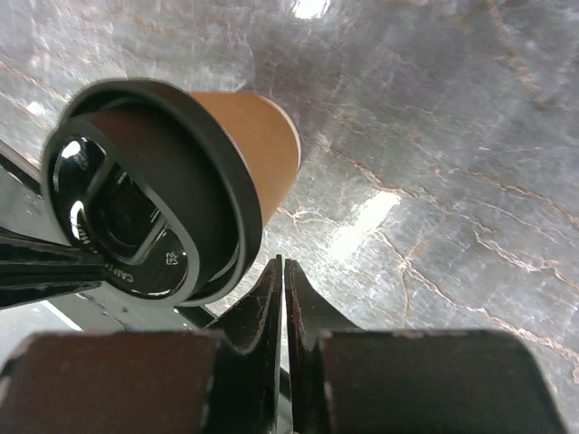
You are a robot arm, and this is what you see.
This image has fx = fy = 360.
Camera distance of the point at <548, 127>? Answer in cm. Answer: ~15.4 centimetres.
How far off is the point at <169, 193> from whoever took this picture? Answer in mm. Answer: ~100 millimetres.
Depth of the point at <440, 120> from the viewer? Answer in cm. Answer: ~16.7 centimetres.
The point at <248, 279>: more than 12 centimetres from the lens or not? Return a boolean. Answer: True
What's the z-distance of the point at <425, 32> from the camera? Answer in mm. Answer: ~155 millimetres.
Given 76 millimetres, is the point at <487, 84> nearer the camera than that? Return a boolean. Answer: False
